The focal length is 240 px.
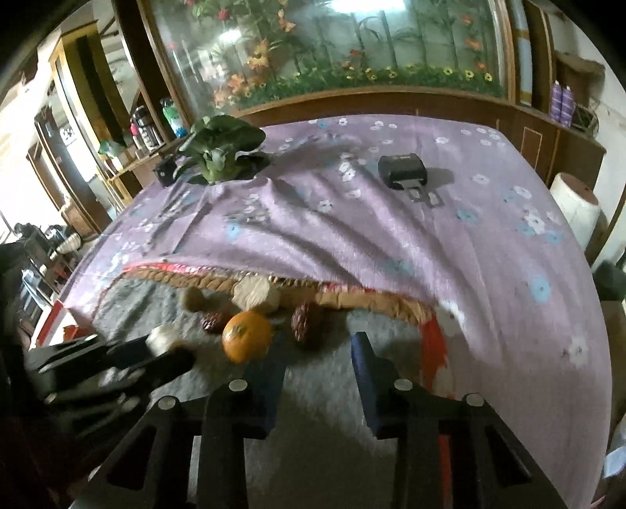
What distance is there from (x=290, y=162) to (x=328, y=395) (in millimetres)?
326

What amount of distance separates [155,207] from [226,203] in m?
0.221

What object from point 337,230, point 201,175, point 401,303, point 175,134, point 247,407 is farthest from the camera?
point 175,134

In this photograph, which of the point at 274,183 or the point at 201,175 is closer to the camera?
the point at 274,183

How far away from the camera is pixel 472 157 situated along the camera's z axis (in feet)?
0.842

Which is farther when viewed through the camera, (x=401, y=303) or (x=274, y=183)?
(x=274, y=183)

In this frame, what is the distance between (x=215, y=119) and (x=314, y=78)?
3.188ft

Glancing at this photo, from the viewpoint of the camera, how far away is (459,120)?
2.655 ft

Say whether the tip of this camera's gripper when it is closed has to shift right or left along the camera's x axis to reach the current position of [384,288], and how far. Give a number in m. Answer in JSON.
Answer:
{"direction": "right", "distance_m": 0.047}

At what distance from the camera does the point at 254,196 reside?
297 mm

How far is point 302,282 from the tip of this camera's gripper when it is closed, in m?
0.060

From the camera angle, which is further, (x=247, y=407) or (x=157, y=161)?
(x=157, y=161)

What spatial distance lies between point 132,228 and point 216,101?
115.6cm

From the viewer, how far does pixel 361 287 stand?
159mm

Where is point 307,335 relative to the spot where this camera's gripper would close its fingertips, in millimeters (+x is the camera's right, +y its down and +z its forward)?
(-6, -3, 12)

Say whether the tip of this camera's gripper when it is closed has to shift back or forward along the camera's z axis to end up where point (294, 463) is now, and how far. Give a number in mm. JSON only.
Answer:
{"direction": "back", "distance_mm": 25}

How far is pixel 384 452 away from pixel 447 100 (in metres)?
1.245

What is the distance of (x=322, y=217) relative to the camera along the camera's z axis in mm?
226

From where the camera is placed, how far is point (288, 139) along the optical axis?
1.396 feet

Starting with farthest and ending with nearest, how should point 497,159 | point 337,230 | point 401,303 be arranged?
point 497,159, point 337,230, point 401,303

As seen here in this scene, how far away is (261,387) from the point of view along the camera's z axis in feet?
0.260

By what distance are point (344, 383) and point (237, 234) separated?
0.597ft

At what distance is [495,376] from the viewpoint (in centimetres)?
10.7

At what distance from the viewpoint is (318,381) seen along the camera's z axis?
0.132 m

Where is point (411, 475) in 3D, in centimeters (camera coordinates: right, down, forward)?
(2.4, 4.8, 4.1)

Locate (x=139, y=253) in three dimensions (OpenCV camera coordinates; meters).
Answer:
(-0.266, -0.037, 0.291)

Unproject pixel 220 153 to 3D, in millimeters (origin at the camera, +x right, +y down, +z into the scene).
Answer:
(-130, -170, 278)
